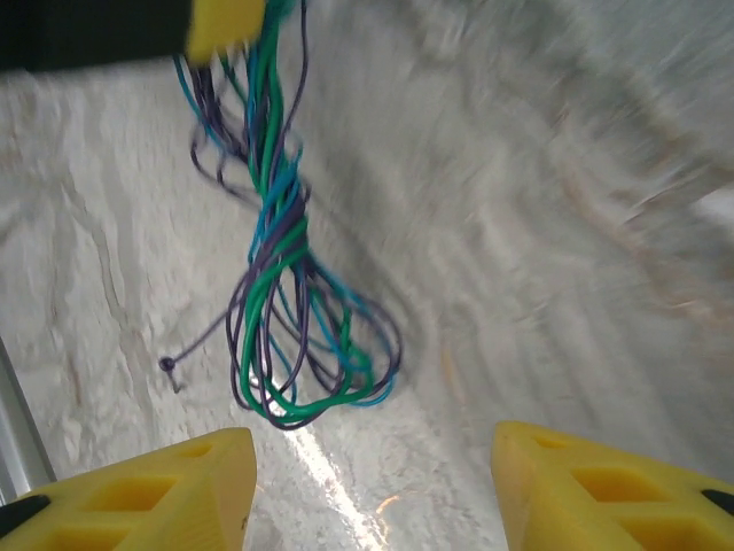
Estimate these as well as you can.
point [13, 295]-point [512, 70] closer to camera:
point [512, 70]
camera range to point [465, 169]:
183 millimetres
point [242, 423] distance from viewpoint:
189 millimetres
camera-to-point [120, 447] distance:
205 millimetres
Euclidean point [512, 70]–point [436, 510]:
175 millimetres
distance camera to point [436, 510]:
159 millimetres
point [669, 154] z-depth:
160 millimetres
